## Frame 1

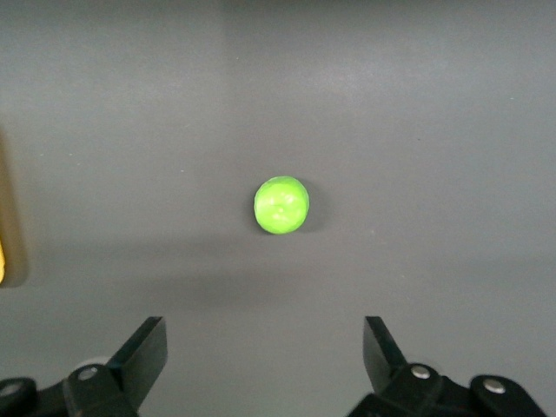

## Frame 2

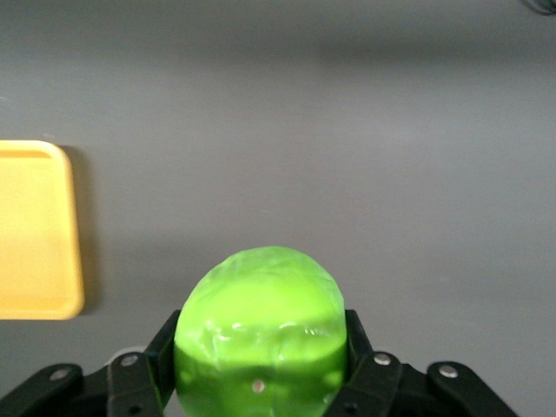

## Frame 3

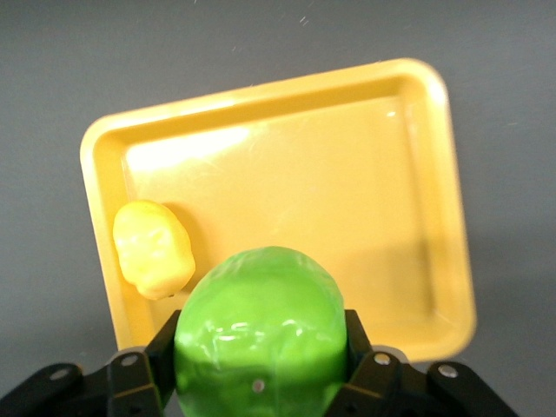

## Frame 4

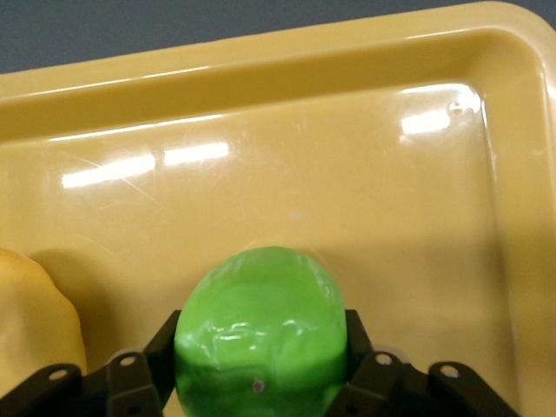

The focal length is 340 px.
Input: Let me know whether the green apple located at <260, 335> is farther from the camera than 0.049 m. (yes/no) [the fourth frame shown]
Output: Yes
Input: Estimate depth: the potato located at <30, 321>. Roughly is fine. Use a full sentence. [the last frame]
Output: Relative to the camera, the potato located at <30, 321> sits at a depth of 0.14 m.
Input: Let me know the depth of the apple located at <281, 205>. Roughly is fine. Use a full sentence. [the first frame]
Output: Measured from the camera, the apple located at <281, 205> is 0.42 m away.
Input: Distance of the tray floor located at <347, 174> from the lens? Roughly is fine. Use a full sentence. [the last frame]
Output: The distance from the camera to the tray floor located at <347, 174> comes out to 0.18 m.
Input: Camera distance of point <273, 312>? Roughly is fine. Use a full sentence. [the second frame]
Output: The camera sees point <273, 312> at a depth of 0.12 m.
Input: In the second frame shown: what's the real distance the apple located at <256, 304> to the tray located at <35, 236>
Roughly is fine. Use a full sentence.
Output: The distance from the apple located at <256, 304> to the tray located at <35, 236> is 0.53 m.
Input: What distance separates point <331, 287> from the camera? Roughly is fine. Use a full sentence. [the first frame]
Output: The z-distance from the camera to point <331, 287> is 0.52 m.
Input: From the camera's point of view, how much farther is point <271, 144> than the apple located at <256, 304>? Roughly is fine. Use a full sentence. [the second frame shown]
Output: The difference in camera distance, point <271, 144> minus the apple located at <256, 304>, is 0.35 m.
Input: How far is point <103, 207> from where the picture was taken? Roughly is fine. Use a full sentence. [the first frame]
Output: Point <103, 207> is at a depth of 0.50 m.
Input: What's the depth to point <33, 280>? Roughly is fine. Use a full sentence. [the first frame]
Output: The camera sees point <33, 280> at a depth of 0.53 m.
